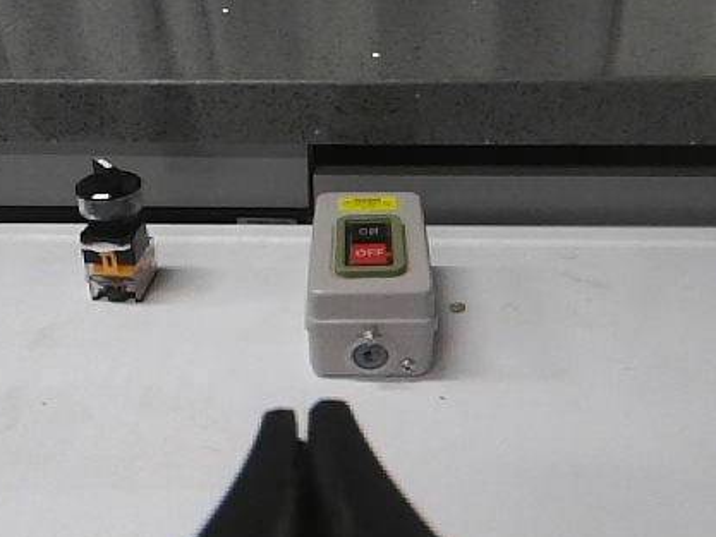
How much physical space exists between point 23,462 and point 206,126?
8.75 inches

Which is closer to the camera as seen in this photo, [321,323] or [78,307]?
[321,323]

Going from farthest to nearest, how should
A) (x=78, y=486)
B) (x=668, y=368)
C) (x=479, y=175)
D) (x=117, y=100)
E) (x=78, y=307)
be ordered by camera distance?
(x=479, y=175)
(x=117, y=100)
(x=78, y=307)
(x=668, y=368)
(x=78, y=486)

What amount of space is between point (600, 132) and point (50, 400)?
0.326 m

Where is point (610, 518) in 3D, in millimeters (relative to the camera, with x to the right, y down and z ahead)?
(94, 94, 332)

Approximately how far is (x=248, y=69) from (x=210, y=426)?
8.85 inches

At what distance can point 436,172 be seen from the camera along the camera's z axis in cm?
52.1

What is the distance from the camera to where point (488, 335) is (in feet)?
1.414

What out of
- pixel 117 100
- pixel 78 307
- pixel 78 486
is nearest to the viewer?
pixel 78 486

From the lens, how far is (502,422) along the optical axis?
376mm

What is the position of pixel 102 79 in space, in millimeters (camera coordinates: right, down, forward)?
(-149, -110, 482)

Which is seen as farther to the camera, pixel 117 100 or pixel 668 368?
pixel 117 100

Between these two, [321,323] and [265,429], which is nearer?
[265,429]

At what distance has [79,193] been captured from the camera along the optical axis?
429 millimetres

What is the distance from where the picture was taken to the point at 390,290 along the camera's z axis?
37.6cm

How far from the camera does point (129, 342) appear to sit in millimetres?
426

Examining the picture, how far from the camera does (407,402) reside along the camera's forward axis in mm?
387

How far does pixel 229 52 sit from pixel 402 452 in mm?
289

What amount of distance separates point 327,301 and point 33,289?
191 millimetres

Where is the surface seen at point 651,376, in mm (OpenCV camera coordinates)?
(135, 50, 405)

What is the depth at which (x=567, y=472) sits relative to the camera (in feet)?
1.154

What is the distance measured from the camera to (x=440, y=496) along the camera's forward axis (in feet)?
1.117

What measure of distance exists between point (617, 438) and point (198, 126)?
283 mm
